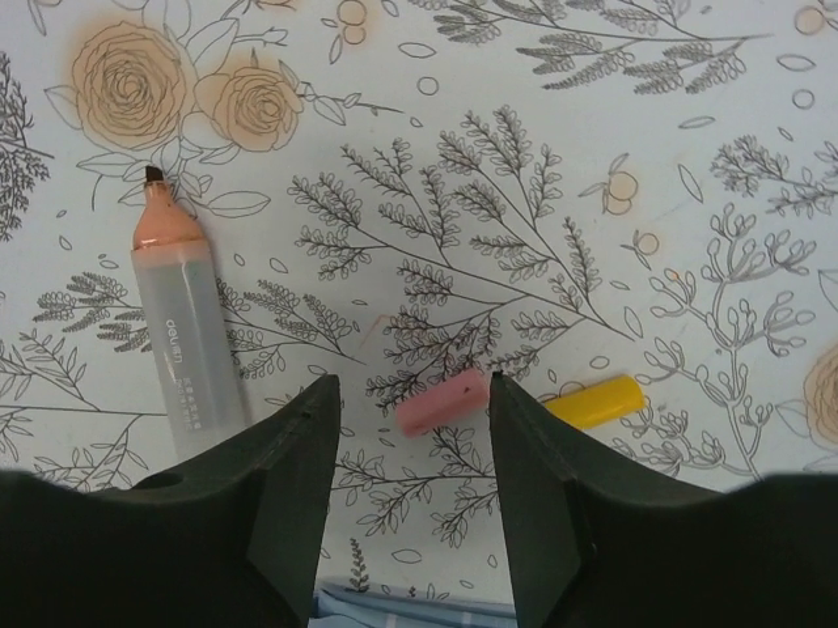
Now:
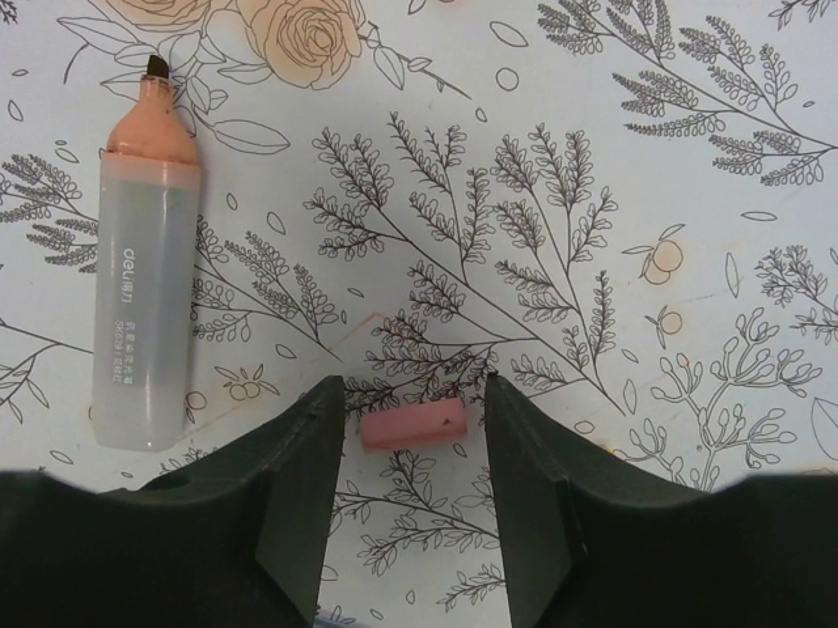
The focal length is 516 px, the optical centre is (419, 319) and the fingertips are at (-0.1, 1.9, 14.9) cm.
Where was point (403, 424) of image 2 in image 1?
[430, 404]
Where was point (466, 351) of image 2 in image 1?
[469, 324]
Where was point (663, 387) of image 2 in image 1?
[661, 305]
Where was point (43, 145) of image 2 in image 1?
[91, 262]
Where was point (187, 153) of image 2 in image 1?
[193, 232]
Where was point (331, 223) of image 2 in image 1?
[322, 251]
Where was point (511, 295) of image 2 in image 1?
[492, 264]
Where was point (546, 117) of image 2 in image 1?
[471, 104]
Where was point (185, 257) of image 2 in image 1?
[214, 314]
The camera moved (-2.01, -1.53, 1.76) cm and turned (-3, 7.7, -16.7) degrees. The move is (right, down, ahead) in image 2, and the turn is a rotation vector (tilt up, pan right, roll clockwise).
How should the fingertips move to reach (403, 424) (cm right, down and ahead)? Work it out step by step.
Match in image 1: (430, 404)
Lens distortion: small
Without the rotation = (430, 404) rotated by (3, -7.7, 16.7) degrees = (340, 367)
Shift in x = 340 - 403 = -63 px
Pixels from centre = 340 - 419 = -79 px
Depth = (focal length * move right - pixels from centre * move ahead) / shift = (516 * (-2.01) - (-79) * 1.76) / (-63) = (-1037.16 - (-139.04)) / (-63) = -898.12 / (-63) = 14.3 cm
Right of the camera = (x - centre x) * depth / focal length = (403 - 419) * 14.3 / 516 = -0.4 cm
Down from the camera = (y - centre y) * depth / focal length = (424 - 319) * 14.3 / 516 = 2.9 cm
Offset = (right, down, depth) - fingertips = (-0.4, 2.9, 14.3) - (-0.1, 1.9, 14.9) = (-0.3, 1.0, -0.6) cm
Between the fingers? yes
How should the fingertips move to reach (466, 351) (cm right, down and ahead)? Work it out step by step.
Match in image 1: (469, 324)
Lens distortion: small
Without the rotation = (469, 324) rotated by (3, -7.7, 16.7) degrees = (401, 301)
Shift in x = 401 - 466 = -65 px
Pixels from centre = 401 - 419 = -18 px
Depth = (focal length * move right - pixels from centre * move ahead) / shift = (516 * (-2.01) - (-18) * 1.76) / (-65) = (-1037.16 - (-31.68)) / (-65) = -1005.48 / (-65) = 15.5 cm
Right of the camera = (x - centre x) * depth / focal length = (466 - 419) * 15.5 / 516 = 1.4 cm
Down from the camera = (y - centre y) * depth / focal length = (351 - 319) * 15.5 / 516 = 1.0 cm
Offset = (right, down, depth) - fingertips = (1.4, 1.0, 15.5) - (-0.1, 1.9, 14.9) = (1.5, -0.9, 0.6) cm
Between the fingers? maybe
